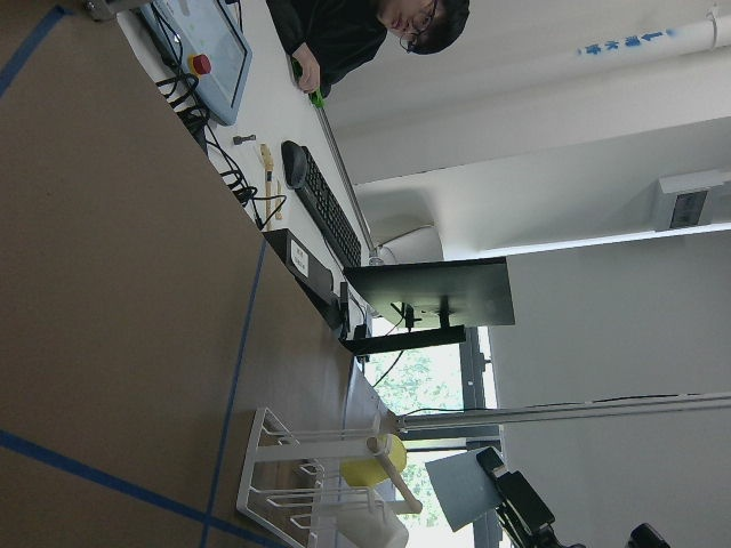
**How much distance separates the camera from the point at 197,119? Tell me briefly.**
The camera is 0.74 m from the point at 197,119.

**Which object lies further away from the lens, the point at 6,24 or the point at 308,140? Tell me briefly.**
The point at 308,140 is deeper.

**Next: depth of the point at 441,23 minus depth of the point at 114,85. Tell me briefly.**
By about 0.89 m.

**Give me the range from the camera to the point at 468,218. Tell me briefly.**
Somewhere near 2.64 m.

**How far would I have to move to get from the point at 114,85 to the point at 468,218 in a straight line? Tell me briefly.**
Best guess: 2.24 m.

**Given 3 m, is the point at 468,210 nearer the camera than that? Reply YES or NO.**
YES.

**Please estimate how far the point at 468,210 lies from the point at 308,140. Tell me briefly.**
~1.38 m

